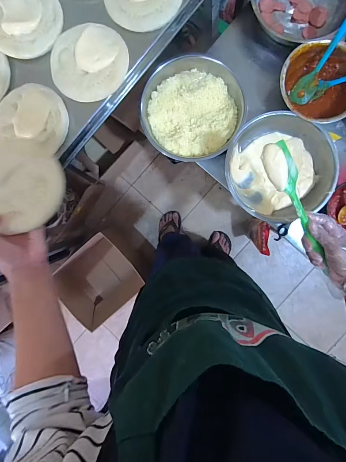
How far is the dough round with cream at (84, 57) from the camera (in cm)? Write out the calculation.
Edges: (89, 22), (89, 103)
True size: about 15.0 cm
Apparent size = 103 - 22 = 81 px
Focal length: about 260 px
Distance = focal length * true size / apparent size = 260 * 15.0 / 81 = 48.1 cm
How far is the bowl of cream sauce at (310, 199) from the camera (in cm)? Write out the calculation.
Edges: (224, 167), (339, 167)
True size: about 29.1 cm
Apparent size = 339 - 224 = 115 px
Distance = focal length * true size / apparent size = 260 * 29.1 / 115 = 65.8 cm
